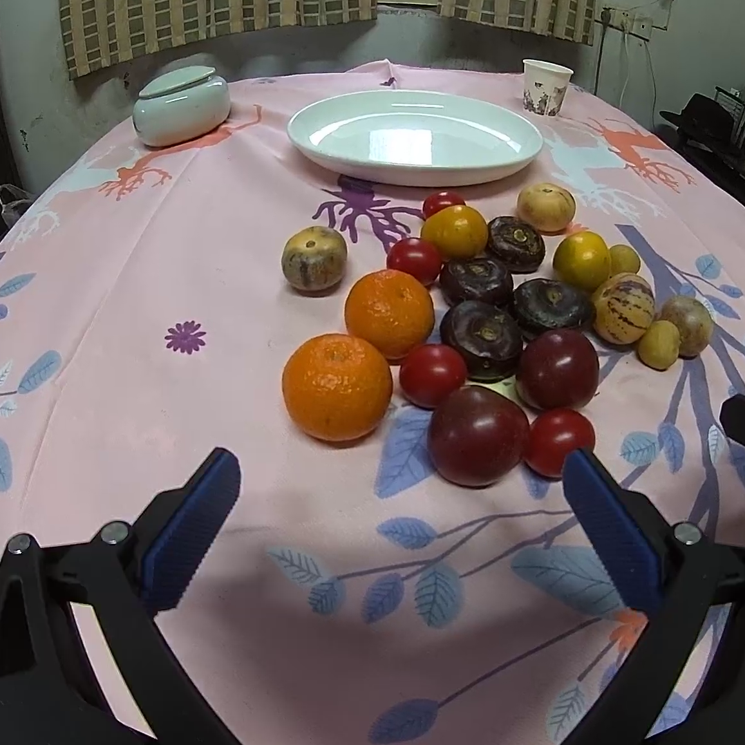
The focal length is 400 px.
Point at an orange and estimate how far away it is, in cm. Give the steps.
Pixel: (337, 382)
Opposite edges: (282, 387), (392, 387)
Size in the image = 392 - 282 = 110 px
Physical size ≈ 4.5 cm
Distance from the camera = focal length * physical size / size in the image = 400 * 4.5 / 110 = 16.4 cm
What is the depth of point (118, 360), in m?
0.185
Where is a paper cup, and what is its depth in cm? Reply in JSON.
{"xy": [548, 80], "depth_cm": 42.4}
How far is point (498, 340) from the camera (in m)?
0.189
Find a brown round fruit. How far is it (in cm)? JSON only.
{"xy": [476, 432], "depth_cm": 13.9}
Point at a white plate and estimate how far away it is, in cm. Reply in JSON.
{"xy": [408, 138], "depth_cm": 38.2}
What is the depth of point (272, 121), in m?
0.425
